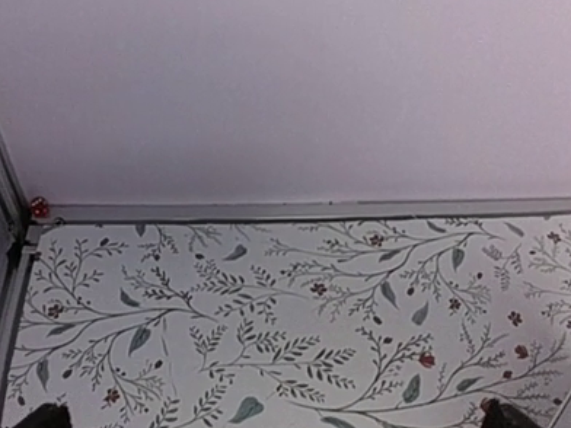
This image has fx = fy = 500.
- the spot at (565, 111) depth: 51 centimeters
- the spot at (357, 179) distance from viewpoint: 56 centimeters
- the spot at (101, 230) depth: 51 centimeters
- the spot at (453, 267) camera distance: 52 centimeters
